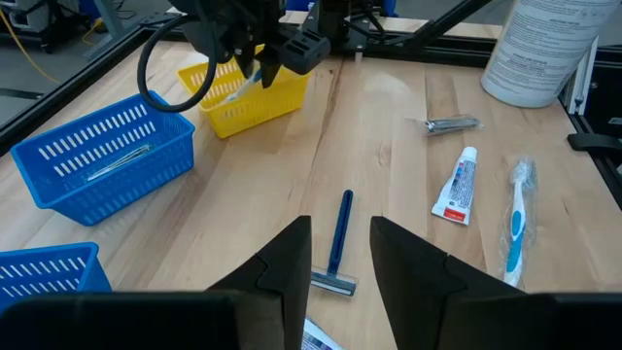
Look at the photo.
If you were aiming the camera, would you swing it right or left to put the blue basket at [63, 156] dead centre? left
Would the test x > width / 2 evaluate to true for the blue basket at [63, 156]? no
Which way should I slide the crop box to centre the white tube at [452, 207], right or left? right
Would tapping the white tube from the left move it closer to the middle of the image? no
